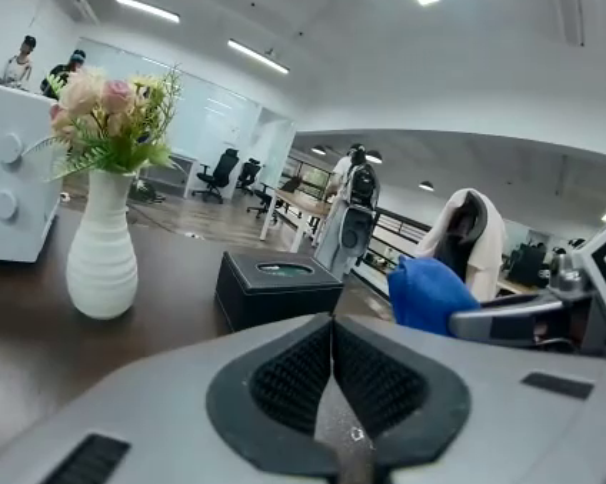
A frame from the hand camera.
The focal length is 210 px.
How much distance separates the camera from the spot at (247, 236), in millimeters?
Approx. 3221 mm.
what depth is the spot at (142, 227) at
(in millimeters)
Approx. 547 mm.
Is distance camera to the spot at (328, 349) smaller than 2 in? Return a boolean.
False
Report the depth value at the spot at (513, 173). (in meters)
Approx. 2.641 m.
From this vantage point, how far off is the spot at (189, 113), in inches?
Approx. 149.4 in.
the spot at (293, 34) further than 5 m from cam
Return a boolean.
False
